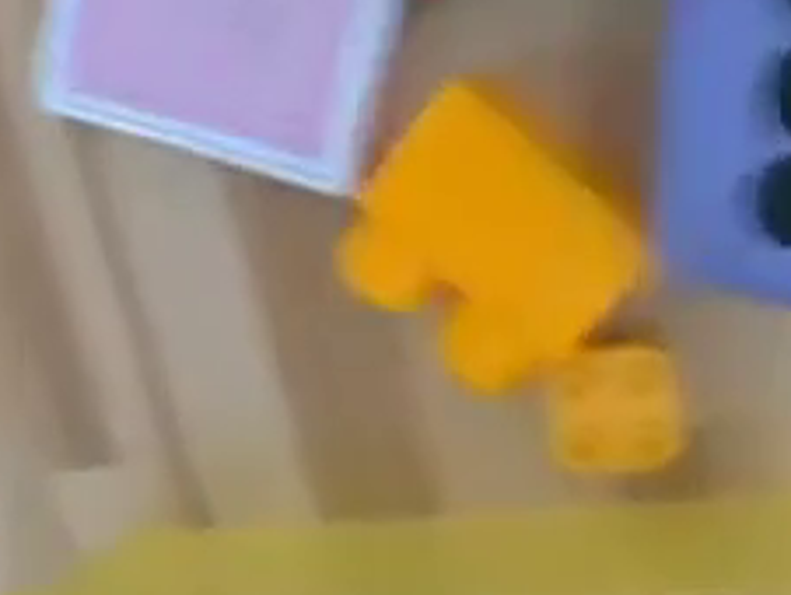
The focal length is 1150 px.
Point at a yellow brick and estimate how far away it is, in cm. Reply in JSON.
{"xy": [488, 225], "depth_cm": 26.8}
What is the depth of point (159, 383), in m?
0.34
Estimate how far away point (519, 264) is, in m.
0.27
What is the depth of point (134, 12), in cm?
29.4
